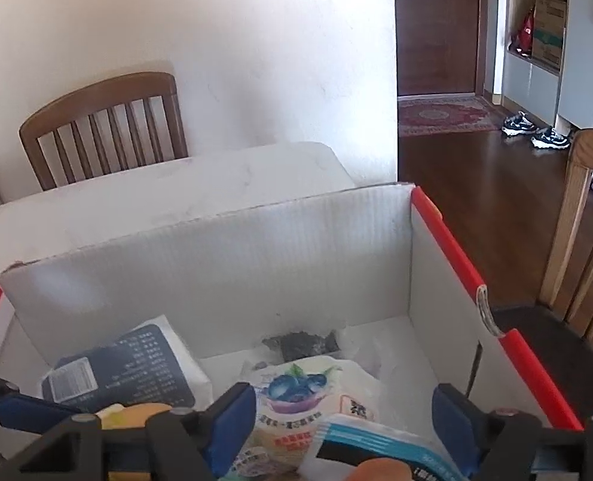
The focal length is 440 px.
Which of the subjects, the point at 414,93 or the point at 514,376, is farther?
the point at 414,93

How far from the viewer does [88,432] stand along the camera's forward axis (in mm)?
78

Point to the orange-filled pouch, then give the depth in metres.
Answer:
[373, 470], 0.156 metres

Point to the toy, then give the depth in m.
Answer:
(134, 413), 0.193 m

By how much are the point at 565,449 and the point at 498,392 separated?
0.111 metres

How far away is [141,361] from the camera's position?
23.0 centimetres

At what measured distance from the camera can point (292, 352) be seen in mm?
276

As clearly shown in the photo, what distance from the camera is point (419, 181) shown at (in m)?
1.994

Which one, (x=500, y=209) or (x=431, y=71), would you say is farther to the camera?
(x=431, y=71)

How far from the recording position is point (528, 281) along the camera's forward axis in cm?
139.9

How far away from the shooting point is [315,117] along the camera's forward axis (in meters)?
1.260

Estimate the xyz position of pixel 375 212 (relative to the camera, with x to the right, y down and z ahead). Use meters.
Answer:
(0.047, -0.017, 0.263)

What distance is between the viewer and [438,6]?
2511 mm

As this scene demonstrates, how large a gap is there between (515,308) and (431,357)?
1.786 feet

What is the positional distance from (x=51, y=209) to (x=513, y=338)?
23.07 inches

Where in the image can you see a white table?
(116, 190)

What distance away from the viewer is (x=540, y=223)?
1.652 meters

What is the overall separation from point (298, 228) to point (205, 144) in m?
1.073

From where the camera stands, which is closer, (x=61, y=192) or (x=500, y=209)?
(x=61, y=192)

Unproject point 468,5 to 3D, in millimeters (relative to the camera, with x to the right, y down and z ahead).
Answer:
(1082, -1609, 2512)
